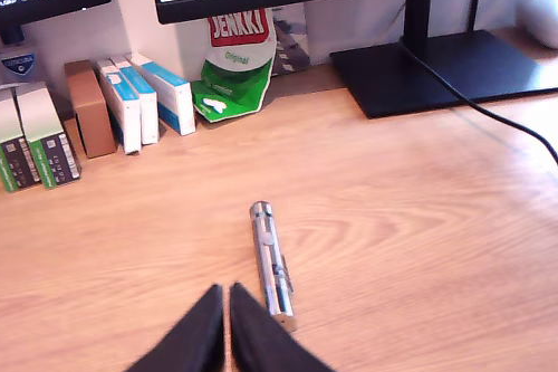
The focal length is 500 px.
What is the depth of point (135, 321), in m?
0.301
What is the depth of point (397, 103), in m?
0.485
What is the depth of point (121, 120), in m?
0.485
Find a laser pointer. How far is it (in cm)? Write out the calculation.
Location: (273, 267)
Opposite edges: (259, 270), (286, 263)
Size in pixels = sqrt((286 - 259)^2 + (270 - 263)^2) = 28 px
Real size: about 1.7 cm
Depth = focal length * real size / size in pixels = 500 * 1.7 / 28 = 30.4 cm
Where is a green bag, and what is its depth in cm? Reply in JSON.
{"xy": [233, 70], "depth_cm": 56.9}
